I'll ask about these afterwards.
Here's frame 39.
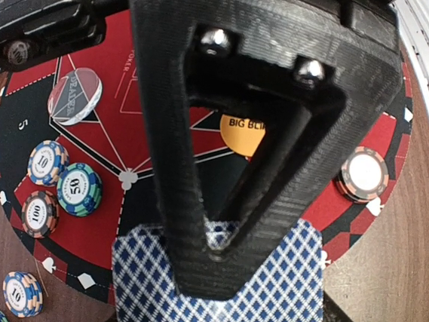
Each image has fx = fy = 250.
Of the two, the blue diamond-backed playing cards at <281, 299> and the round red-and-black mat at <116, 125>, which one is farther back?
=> The round red-and-black mat
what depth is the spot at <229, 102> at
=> Roughly 0.094 m
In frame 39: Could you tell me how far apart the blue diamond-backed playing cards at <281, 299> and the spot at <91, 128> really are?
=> Roughly 0.205 m
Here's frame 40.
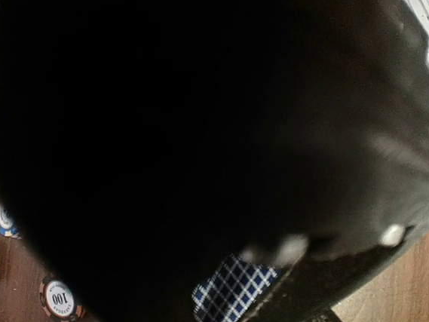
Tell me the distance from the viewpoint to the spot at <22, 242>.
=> Roughly 0.164 m
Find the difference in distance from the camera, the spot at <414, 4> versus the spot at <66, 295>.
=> Roughly 0.084 m
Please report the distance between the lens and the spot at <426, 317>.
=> Roughly 0.120 m
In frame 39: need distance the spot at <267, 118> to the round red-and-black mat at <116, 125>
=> Roughly 0.151 m
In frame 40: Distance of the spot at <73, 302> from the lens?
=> Roughly 0.138 m
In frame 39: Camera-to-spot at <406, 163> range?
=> Roughly 0.167 m
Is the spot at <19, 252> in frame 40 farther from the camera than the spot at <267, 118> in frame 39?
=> Yes
